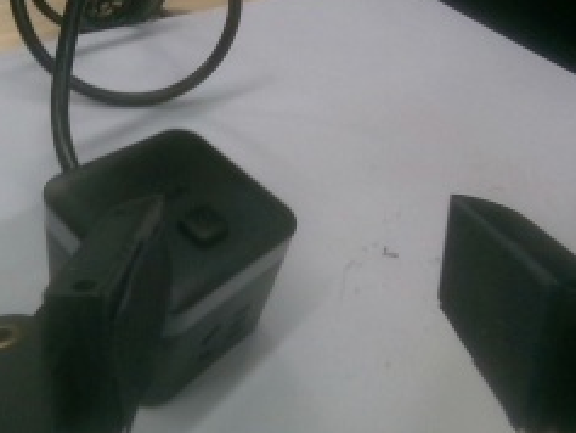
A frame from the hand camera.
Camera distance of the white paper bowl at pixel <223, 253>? White paper bowl not visible
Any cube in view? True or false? True
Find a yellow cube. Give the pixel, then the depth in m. Yellow cube not found
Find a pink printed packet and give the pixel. Can't see any pink printed packet
